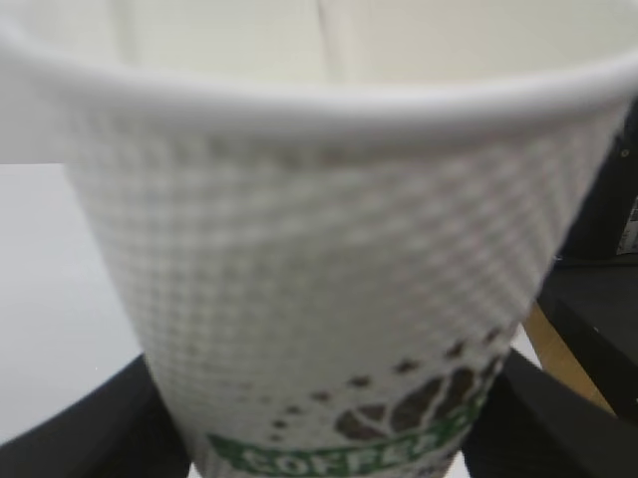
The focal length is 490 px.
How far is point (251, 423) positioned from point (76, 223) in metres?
0.459

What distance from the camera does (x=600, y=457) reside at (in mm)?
64

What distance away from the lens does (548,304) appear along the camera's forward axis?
14.48 inches

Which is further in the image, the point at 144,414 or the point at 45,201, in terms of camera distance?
the point at 45,201

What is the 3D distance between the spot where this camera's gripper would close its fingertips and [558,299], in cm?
29.9

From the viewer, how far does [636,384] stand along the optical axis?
0.309 metres

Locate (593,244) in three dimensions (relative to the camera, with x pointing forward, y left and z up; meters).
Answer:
(0.374, -0.207, -0.016)

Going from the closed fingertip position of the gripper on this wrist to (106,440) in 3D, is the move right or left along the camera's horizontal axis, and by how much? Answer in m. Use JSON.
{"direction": "left", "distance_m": 0.032}

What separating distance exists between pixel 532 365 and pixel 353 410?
0.139ft

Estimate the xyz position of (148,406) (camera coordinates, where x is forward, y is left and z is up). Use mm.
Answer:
(81, 28, -30)

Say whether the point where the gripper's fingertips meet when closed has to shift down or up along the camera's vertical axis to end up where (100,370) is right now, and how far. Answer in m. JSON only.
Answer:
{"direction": "down", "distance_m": 0.064}

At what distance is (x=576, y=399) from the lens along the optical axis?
81 mm

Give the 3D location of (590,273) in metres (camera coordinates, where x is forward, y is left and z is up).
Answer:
(0.382, -0.210, -0.039)

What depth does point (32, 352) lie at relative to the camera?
0.334 metres

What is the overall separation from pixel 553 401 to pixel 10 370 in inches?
13.57

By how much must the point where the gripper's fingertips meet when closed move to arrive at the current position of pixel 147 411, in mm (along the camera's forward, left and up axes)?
(-40, 30, 1)

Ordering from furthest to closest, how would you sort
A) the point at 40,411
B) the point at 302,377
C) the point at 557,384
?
the point at 40,411
the point at 557,384
the point at 302,377

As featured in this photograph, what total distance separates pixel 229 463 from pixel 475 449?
5.1 cm

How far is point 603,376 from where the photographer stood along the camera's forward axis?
1.063 feet

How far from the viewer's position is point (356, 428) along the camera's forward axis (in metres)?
0.069

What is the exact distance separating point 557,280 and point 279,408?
0.363 metres

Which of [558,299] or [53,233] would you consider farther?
[53,233]

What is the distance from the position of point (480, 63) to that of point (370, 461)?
0.078 meters

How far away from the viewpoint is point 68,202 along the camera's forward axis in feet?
1.657

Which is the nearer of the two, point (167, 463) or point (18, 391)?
point (167, 463)

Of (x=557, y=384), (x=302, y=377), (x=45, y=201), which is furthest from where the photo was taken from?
(x=45, y=201)

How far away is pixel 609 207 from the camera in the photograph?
355mm
